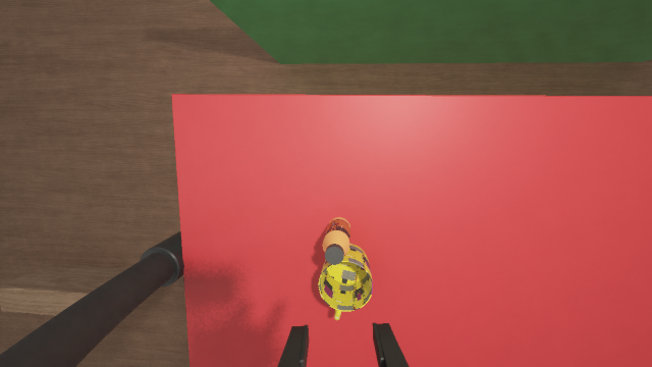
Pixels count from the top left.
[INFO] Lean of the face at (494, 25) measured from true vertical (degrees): 0°
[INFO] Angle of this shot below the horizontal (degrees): 79°
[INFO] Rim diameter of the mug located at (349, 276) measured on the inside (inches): 4 inches
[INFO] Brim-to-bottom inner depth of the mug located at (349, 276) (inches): 4 inches
